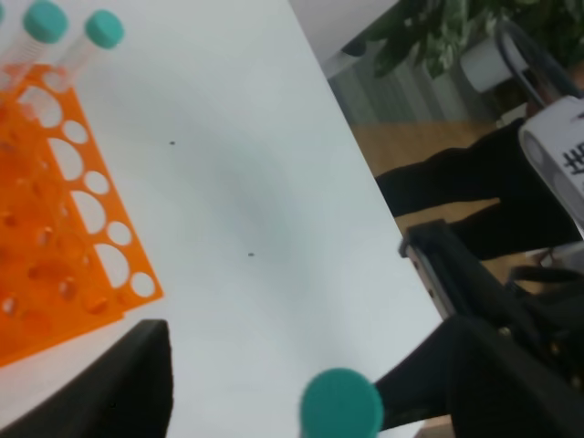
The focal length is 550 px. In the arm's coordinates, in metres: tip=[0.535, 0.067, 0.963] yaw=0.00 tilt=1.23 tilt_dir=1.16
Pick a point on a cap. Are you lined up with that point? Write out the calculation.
Cap: pixel (104, 29)
Where the gripper would land if lowered straight down: left of the image
Gap right in the image: about -0.020 m (measured parallel to the ground, though from here the point appears right of the landing spot)
Gap up in the image: about 0.230 m
Image right, in the arm's axes = (cos(yaw), sin(yaw)) = (cos(0.00), sin(0.00)) = (1.000, 0.000)
Image up, in the arm's axes = (-sin(yaw), cos(yaw)) = (0.000, 1.000)
Move = gap right * image right + gap up * image up = -0.020 * (1.000, 0.000) + 0.230 * (0.000, 1.000) = (-0.020, 0.230) m
Target = tip + move = (0.535, 0.067) + (-0.020, 0.230) = (0.515, 0.297) m
Length of the move = sqrt((-0.020)^2 + 0.230^2) = 0.231 m
Lined up (within 0.02 m)? 0.231 >= 0.02, so no
